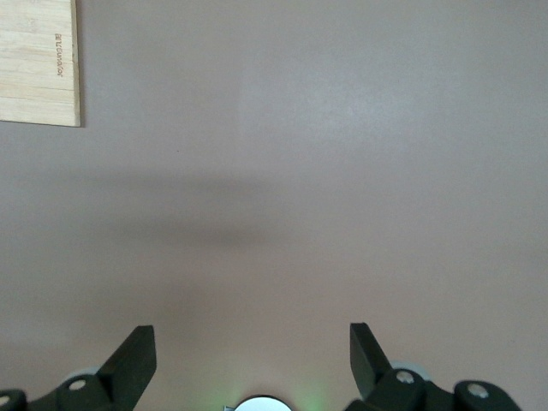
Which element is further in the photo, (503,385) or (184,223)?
(503,385)

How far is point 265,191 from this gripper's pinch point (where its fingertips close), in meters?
0.474

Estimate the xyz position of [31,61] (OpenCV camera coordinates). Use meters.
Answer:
(-0.430, -0.256, 0.577)

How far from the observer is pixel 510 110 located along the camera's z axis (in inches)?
22.93

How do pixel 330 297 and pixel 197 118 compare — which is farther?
pixel 330 297

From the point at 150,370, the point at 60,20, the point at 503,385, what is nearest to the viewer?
the point at 150,370

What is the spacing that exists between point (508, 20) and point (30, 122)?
2.823ft

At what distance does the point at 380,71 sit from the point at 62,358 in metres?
0.877

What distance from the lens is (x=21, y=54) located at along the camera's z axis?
575 mm

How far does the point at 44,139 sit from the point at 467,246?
836 mm

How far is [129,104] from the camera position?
1.981ft

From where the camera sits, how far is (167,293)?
67.9cm

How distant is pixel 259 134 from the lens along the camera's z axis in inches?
23.91

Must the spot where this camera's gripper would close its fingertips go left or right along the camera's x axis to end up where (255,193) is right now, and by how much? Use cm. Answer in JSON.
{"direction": "left", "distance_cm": 2.8}

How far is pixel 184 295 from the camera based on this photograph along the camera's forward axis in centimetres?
67.9

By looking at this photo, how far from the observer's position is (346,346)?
27.16 inches

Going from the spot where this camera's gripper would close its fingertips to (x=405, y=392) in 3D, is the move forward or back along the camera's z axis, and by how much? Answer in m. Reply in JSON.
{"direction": "back", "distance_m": 0.067}

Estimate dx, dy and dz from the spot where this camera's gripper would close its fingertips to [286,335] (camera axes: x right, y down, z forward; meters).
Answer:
(0.032, 0.208, 0.526)

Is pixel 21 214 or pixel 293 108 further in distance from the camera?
pixel 21 214

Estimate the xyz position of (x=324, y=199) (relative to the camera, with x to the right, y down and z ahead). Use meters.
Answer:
(0.092, -0.015, 0.628)

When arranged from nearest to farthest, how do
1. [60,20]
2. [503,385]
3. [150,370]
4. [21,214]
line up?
[150,370] < [60,20] < [21,214] < [503,385]

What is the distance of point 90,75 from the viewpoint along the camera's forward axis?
0.594 m

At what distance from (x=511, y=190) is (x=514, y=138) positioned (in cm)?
9.6

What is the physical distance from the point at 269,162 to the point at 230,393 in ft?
1.681

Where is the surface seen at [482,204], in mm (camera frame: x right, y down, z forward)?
(389, -5, 619)

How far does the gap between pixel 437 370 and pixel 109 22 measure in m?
0.931

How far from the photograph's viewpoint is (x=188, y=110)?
0.603m
